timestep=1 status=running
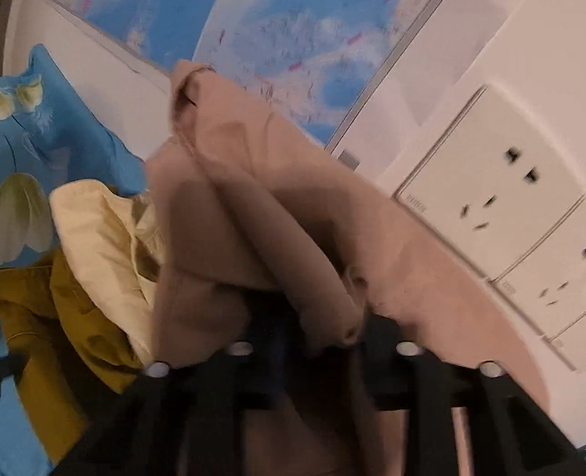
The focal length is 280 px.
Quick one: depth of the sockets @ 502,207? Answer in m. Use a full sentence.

The z-distance from the camera to the sockets @ 502,207 is 0.119 m.

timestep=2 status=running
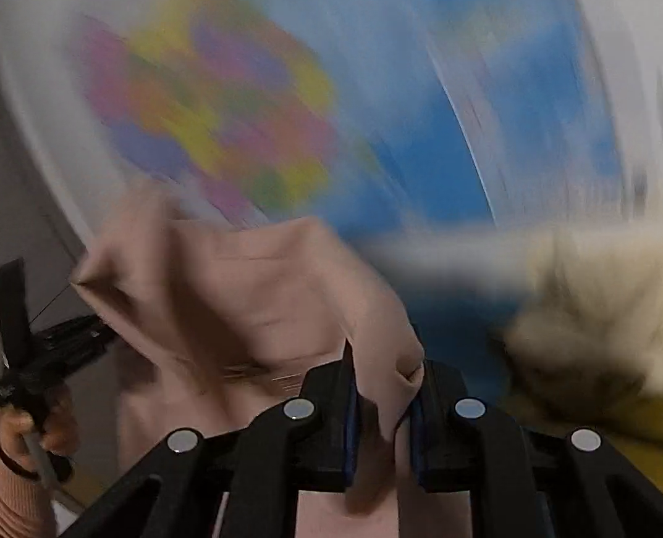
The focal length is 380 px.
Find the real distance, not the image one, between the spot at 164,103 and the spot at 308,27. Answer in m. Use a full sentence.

A straight line from the spot at 164,103 to the spot at 308,27 would be 0.353 m long.

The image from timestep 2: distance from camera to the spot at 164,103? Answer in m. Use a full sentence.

Measured from the camera, the spot at 164,103 is 0.565 m away.

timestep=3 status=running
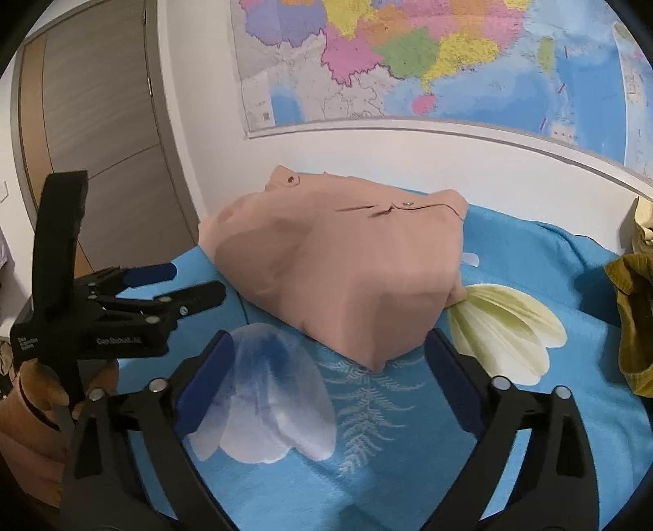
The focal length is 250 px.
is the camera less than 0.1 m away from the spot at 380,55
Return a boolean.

False

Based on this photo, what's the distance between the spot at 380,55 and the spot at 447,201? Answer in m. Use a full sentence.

The vector from the spot at 380,55 to the spot at 447,201 has a length of 0.218 m.

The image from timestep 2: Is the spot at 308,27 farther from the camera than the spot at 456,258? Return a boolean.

False

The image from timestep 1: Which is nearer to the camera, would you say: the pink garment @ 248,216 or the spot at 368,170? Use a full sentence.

Of the pink garment @ 248,216 and the spot at 368,170, the lower depth value goes to the pink garment @ 248,216.

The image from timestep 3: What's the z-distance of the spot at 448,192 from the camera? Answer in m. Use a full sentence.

As far as I can tell, the spot at 448,192 is 0.265 m from the camera.

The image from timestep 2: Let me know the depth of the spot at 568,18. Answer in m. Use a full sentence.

The spot at 568,18 appears at a camera distance of 0.193 m.

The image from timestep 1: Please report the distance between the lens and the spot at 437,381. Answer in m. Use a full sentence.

The range from the camera to the spot at 437,381 is 0.061 m.

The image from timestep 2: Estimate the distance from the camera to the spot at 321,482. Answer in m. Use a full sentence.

From where the picture was taken, the spot at 321,482 is about 0.065 m away.

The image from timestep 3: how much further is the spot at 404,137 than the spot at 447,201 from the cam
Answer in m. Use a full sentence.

Compared with the spot at 447,201, the spot at 404,137 is farther from the lens by 0.046 m.

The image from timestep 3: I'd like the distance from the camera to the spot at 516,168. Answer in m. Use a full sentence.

Along the camera's viewing axis, the spot at 516,168 is 0.205 m out.

